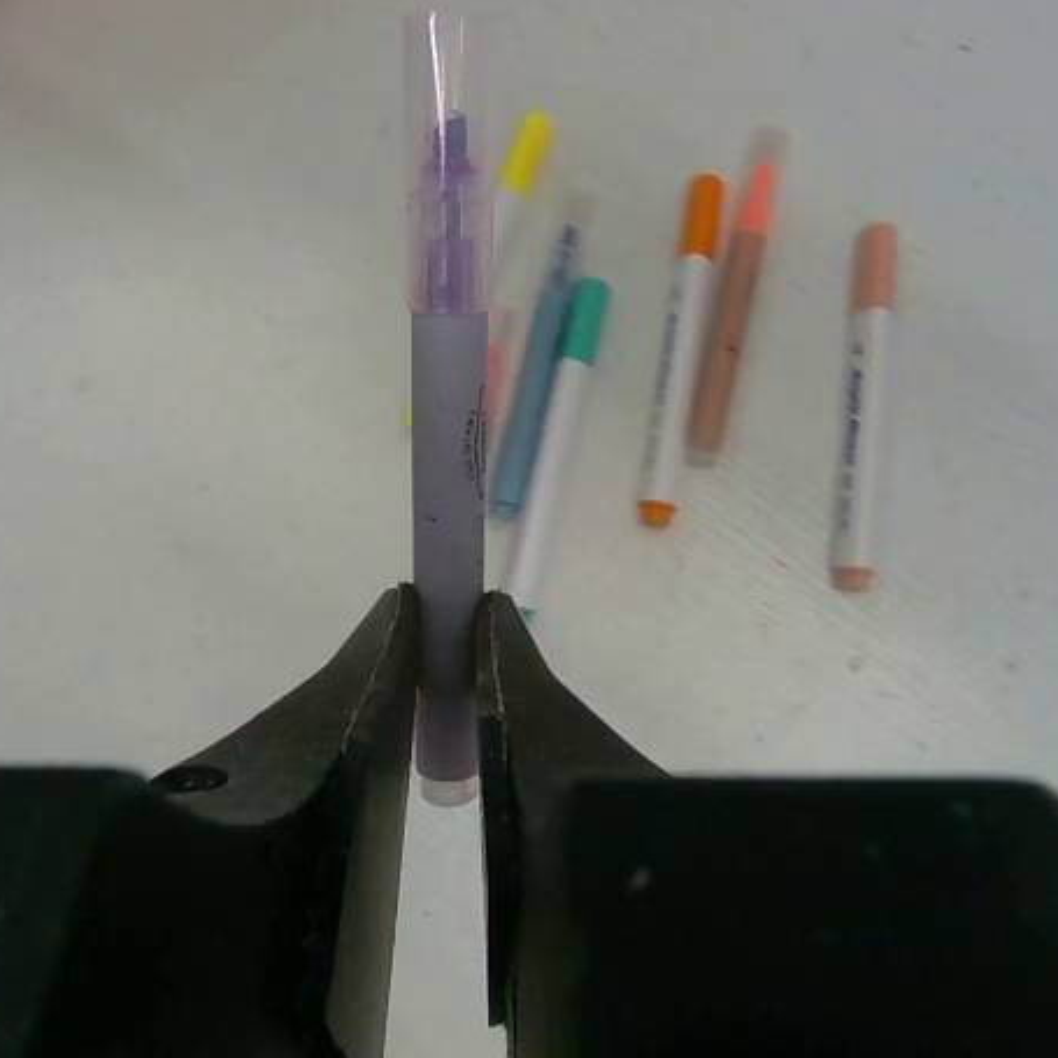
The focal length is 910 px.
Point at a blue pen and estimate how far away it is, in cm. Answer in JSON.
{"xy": [538, 366], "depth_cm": 31.5}
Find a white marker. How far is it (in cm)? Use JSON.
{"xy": [708, 191], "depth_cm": 31.3}
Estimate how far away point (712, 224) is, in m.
0.312
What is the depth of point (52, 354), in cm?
35.7
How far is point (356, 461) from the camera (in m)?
0.329
